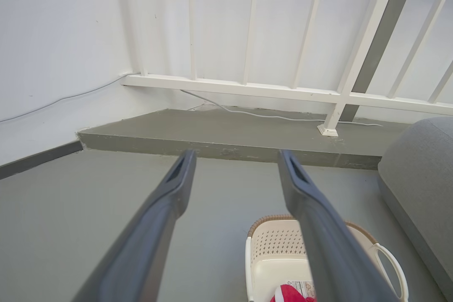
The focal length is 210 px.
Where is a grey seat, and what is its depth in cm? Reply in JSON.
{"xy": [439, 192], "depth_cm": 45.4}
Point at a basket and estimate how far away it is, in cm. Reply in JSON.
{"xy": [275, 252], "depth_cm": 50.0}
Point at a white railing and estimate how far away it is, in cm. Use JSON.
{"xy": [340, 97], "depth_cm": 79.6}
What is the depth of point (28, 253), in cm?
46.9
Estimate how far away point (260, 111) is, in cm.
103.3
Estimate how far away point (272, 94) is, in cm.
78.9
